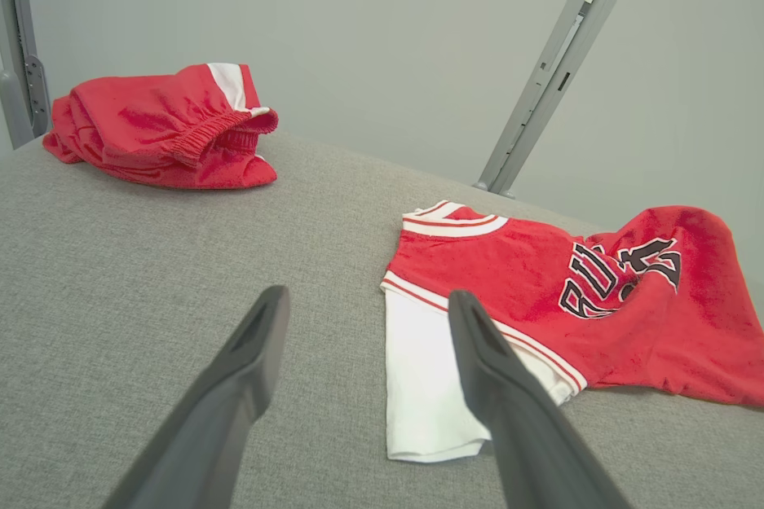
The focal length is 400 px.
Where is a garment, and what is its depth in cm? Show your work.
Pixel: (165, 129)
Opposite edges: (54, 126), (276, 126)
Span in pixels = 276 - 54 = 222 px
True span ≈ 18.4 cm
Depth = focal length * true span / span in pixels = 400 * 18.4 / 222 = 33.2 cm
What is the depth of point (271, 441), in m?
0.21
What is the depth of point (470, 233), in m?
0.34
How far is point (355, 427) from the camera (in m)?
0.23
